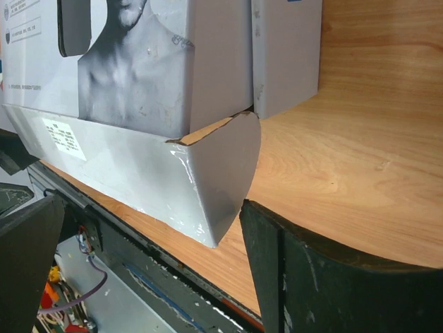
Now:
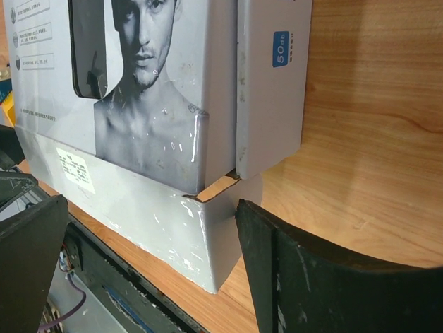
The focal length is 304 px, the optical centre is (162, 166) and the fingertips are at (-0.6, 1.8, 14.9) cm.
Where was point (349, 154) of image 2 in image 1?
[369, 92]
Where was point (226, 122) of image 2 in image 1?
[243, 59]
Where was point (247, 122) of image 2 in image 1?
[263, 58]
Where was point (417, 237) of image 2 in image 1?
out of view
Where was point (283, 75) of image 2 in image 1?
[298, 10]
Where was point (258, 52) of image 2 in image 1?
out of view
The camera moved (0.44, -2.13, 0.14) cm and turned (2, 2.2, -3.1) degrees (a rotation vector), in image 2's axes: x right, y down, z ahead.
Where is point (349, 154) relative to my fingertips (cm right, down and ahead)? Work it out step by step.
Match in image 1: (369, 92)
Lens distortion: small
Corrected for the turn = (369, 92) rotated by (-2, -2.2, 3.1) degrees = (354, 115)
Disparity in y = 115 - 154 = -39 px
Pixels from centre = 115 - 166 = -51 px
Depth = (focal length · move down - pixels from centre · move ahead) / disparity = (304 · (-2.13) - (-51) · 0.14) / (-39) = (-647.52 - (-7.14)) / (-39) = -640.38 / (-39) = 16.4 cm
Right of the camera = (x - centre x) · depth / focal length = (349 - 162) · 16.4 / 304 = 10.1 cm
Down from the camera = (y - centre y) · depth / focal length = (154 - 166) · 16.4 / 304 = -0.6 cm
From the fingertips = (right, down, depth) - fingertips = (10.1, -0.6, 16.4) - (-0.6, 1.8, 14.9) = (10.7, -2.4, 1.5) cm
Between the fingers? no
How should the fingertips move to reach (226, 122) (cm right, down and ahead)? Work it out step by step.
Match in image 1: (243, 59)
Lens distortion: small
Corrected for the turn = (243, 59) rotated by (-2, -2.2, 3.1) degrees = (235, 76)
Disparity in y = 76 - 122 = -46 px
Pixels from centre = 76 - 166 = -90 px
Depth = (focal length · move down - pixels from centre · move ahead) / disparity = (304 · (-2.13) - (-90) · 0.14) / (-46) = (-647.52 - (-12.6)) / (-46) = -634.92 / (-46) = 13.8 cm
Right of the camera = (x - centre x) · depth / focal length = (226 - 162) · 13.8 / 304 = 2.9 cm
Down from the camera = (y - centre y) · depth / focal length = (122 - 166) · 13.8 / 304 = -2.0 cm
From the fingertips = (right, down, depth) - fingertips = (2.9, -2.0, 13.8) - (-0.6, 1.8, 14.9) = (3.5, -3.8, -1.1) cm
Between the fingers? no
